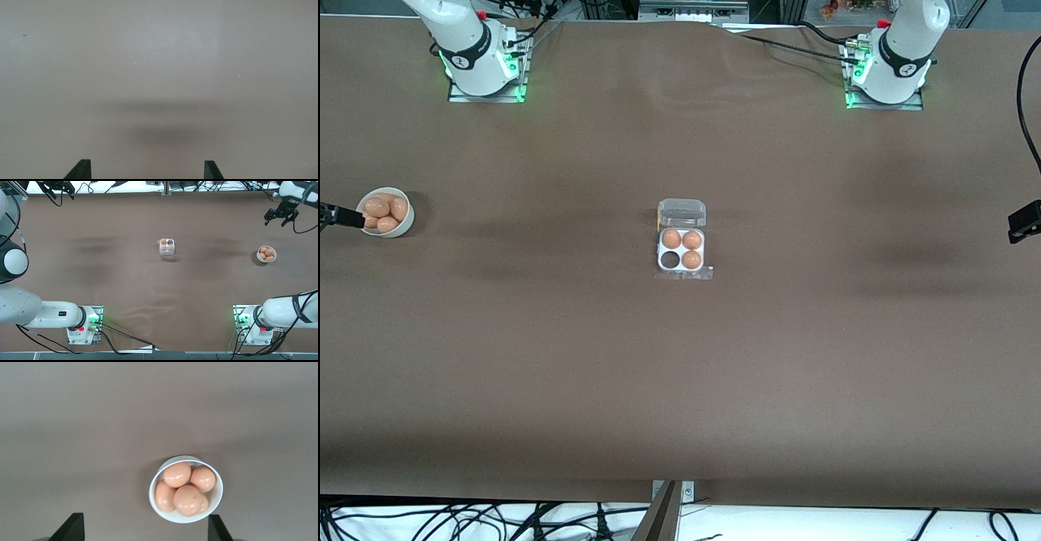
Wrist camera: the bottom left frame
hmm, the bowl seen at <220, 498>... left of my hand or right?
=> right
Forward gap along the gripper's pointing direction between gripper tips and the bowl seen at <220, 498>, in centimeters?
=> about 18.2 cm
